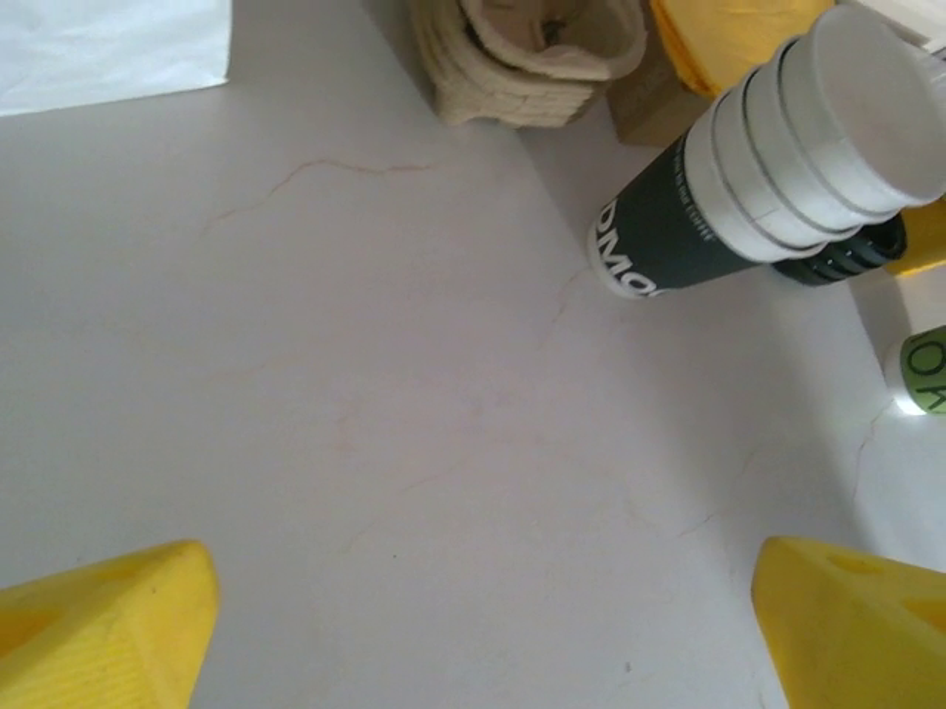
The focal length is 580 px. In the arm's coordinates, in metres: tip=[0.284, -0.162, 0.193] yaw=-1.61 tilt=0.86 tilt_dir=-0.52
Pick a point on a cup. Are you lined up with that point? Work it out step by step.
Cup: at (859, 99)
Going straight down, the gripper lands at: (289, 544)
Gap right in the image ~ 0.172 m
Gap up in the image ~ 0.161 m
Image right, in the arm's axes = (cos(yaw), sin(yaw)) = (cos(-1.61), sin(-1.61)) = (-0.039, -0.999)
Image up, in the arm's axes = (-sin(yaw), cos(yaw)) = (0.999, -0.039)
Move = gap right * image right + gap up * image up = 0.172 * (-0.039, -0.999) + 0.161 * (0.999, -0.039) = (0.154, -0.178) m
Target = tip + move = (0.284, -0.162) + (0.154, -0.178) = (0.438, -0.340) m
Length of the move = sqrt(0.154**2 + (-0.178)**2) = 0.235 m
Lined up (within 0.02 m)? 0.235 >= 0.02, so no
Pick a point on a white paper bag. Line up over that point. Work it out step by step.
White paper bag: at (70, 52)
Going straight down, the gripper lands at: (289, 544)
Gap right in the image ~ -0.101 m
Gap up in the image ~ 0.178 m
Image right, in the arm's axes = (cos(yaw), sin(yaw)) = (cos(-1.61), sin(-1.61)) = (-0.039, -0.999)
Image up, in the arm's axes = (-sin(yaw), cos(yaw)) = (0.999, -0.039)
Move = gap right * image right + gap up * image up = -0.101 * (-0.039, -0.999) + 0.178 * (0.999, -0.039) = (0.182, 0.094) m
Target = tip + move = (0.284, -0.162) + (0.182, 0.094) = (0.466, -0.068) m
Length of the move = sqrt(0.182**2 + 0.094**2) = 0.205 m
Lined up before moving (within 0.02 m)? 0.205 >= 0.02, so no
